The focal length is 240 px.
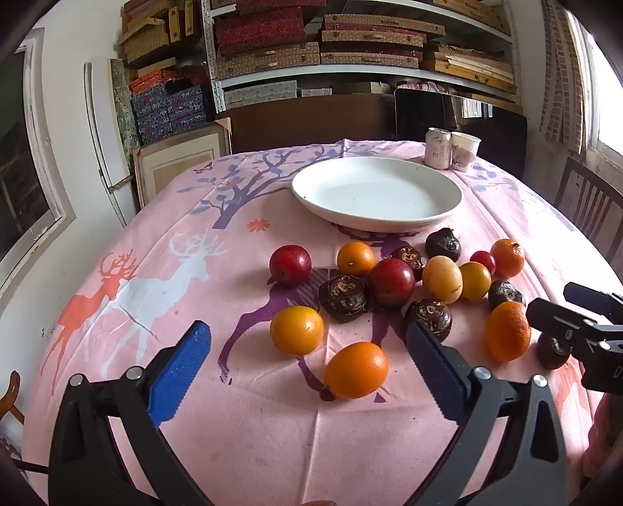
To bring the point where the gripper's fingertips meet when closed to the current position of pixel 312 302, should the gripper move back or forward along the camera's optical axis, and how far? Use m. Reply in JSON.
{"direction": "forward", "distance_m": 0.082}

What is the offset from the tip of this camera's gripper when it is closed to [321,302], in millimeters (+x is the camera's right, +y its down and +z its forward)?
(11, 4, 69)

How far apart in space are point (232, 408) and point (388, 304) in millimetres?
146

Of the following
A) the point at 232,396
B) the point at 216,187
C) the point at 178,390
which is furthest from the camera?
the point at 216,187

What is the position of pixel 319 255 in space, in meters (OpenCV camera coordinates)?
(0.012, -0.001, 0.261)

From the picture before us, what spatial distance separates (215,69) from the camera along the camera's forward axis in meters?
0.898

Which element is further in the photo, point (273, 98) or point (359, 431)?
point (273, 98)

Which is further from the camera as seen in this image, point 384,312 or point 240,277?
point 240,277

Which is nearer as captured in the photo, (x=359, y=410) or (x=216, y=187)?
(x=359, y=410)

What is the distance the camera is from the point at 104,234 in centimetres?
96.1

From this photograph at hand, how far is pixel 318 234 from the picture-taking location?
0.290 m

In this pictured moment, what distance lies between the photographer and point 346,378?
0.128m

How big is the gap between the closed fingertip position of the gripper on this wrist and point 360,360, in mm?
42

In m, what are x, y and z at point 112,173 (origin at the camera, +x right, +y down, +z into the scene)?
(-1.132, -0.484, 0.978)

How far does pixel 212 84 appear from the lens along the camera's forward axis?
958 mm

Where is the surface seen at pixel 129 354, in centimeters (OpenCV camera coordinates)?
(-16.9, 9.3, 16.6)

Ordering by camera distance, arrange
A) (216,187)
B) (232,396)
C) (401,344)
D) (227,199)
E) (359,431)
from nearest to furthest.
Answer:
(359,431) → (232,396) → (401,344) → (227,199) → (216,187)

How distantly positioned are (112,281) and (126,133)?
1.410 metres

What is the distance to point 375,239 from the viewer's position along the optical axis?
0.271 meters

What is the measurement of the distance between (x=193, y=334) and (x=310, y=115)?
1.243 metres

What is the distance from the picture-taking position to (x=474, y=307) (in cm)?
18.0

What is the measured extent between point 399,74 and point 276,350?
140.3 cm

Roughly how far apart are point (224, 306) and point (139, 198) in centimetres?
141.9

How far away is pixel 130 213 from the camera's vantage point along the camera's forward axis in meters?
1.181

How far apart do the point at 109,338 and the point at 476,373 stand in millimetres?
295

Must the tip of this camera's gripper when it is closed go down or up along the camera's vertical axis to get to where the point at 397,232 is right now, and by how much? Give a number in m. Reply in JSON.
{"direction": "up", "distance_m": 0.062}

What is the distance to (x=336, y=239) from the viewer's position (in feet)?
0.919
